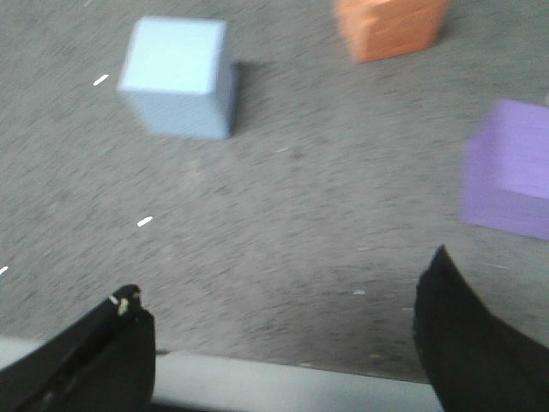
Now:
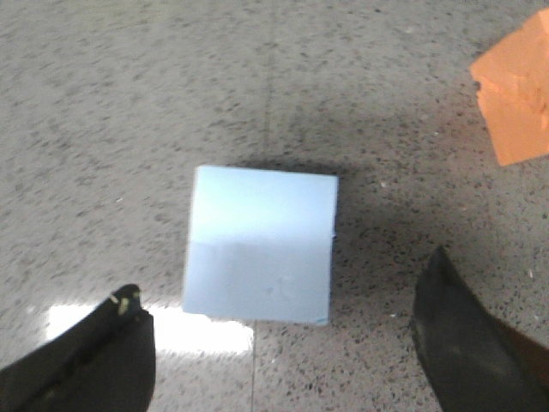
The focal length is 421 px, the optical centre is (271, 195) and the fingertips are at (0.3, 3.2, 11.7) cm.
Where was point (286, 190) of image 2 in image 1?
[190, 31]
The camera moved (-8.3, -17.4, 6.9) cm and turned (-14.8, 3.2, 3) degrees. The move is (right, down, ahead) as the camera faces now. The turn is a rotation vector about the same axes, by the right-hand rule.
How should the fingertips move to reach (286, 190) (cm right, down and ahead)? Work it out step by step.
Match in image 1: (190, 31)
Lens distortion: small
With the camera's turn undone = (190, 31) rotated by (14.8, -3.2, -3) degrees = (138, -109)
Disparity in y = -109 − 190 = -299 px
Pixels from centre = -109 − 195 = -304 px
Depth = (focal length × move down − pixels from centre × move ahead) ÷ disparity = (421 × (-17.4) − (-304) × 6.9) ÷ (-299) = (-7325.4 − (-2097.6)) ÷ (-299) = -5227.8 ÷ (-299) = 17.5 cm
Right of the camera = (x − centre x) × depth ÷ focal length = (286 − 271) × 17.5 ÷ 421 = 0.6 cm
Down from the camera = (y − centre y) × depth ÷ focal length = (190 − 195) × 17.5 ÷ 421 = -0.2 cm
From the fingertips = (right, down, depth) − fingertips = (0.6, -0.2, 17.5) − (0.3, 3.2, 11.7) = (0.3, -3.4, 5.8) cm
Would the fingertips close on that exact spot? no
